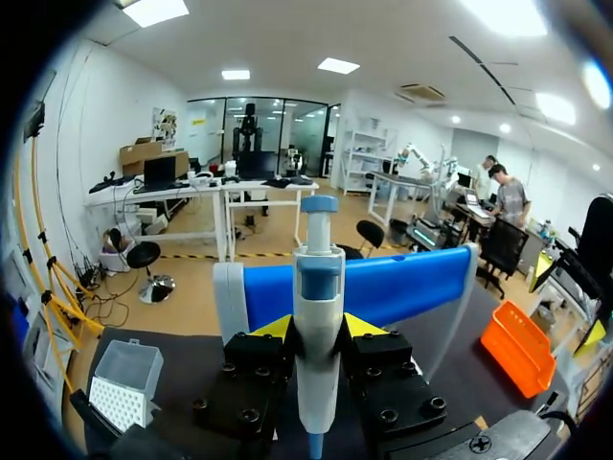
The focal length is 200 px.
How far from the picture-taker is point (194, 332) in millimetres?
1078

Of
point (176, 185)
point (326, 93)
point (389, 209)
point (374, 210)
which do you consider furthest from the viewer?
point (326, 93)

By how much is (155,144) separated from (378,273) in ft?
12.247

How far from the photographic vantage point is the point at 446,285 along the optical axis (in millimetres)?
201

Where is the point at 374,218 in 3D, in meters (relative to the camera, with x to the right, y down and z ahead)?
(0.970, -0.341, 3.295)

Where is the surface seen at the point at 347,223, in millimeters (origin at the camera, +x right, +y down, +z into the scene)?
(461, -230, 2970)

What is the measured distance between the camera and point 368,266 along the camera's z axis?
160 millimetres

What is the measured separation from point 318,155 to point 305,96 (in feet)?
6.035

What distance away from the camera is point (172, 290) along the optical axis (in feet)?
4.411

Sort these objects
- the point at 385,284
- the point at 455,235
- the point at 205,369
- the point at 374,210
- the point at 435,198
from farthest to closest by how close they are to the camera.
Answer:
the point at 374,210 → the point at 435,198 → the point at 455,235 → the point at 205,369 → the point at 385,284

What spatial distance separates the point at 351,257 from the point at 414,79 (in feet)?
10.737

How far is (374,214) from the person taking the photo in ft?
10.816

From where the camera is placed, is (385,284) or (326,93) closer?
(385,284)

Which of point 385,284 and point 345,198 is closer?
point 385,284

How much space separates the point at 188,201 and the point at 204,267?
222.0 centimetres

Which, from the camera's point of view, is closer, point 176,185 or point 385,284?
point 385,284

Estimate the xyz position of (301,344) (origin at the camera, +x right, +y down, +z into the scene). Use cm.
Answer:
(-0.8, 5.5, 9.6)

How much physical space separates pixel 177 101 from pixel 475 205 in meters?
6.084

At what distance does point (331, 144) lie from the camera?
538.7 cm

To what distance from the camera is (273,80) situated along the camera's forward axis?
11.692 feet

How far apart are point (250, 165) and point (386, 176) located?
211.6 cm

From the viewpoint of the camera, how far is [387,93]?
3501 mm

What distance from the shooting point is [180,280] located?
1.471 m
